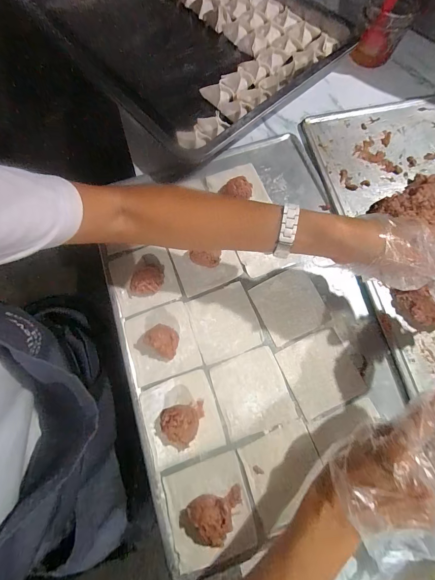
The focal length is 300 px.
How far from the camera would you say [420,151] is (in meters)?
0.425

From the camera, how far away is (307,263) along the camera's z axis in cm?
39.3

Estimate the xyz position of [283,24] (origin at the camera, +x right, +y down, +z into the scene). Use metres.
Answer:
(0.114, -0.464, 0.438)

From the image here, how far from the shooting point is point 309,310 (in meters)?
0.385

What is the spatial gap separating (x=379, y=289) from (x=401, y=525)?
8.81 inches

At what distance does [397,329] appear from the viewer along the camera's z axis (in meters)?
0.374

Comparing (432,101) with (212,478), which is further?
(432,101)

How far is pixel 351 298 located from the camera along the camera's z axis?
38.7 cm

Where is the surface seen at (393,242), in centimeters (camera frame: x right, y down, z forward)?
(15.1, -4.5, 25.3)

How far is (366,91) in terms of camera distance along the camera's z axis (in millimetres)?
452

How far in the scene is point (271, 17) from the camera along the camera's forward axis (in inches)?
17.34

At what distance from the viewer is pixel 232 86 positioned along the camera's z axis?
426mm

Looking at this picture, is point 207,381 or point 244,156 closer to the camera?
point 207,381

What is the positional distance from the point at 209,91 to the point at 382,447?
1.653 ft

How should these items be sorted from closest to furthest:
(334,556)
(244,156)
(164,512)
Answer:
(334,556) < (164,512) < (244,156)

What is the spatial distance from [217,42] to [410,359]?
0.590m

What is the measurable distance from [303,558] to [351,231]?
26.8cm

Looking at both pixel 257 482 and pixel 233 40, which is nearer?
pixel 257 482

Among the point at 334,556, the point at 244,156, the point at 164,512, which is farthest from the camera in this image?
the point at 244,156

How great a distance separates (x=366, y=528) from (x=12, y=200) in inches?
14.63

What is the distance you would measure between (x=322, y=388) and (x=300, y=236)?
0.619ft

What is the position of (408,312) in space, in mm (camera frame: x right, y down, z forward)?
(235, 20, 379)

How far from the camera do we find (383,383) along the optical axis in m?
0.367
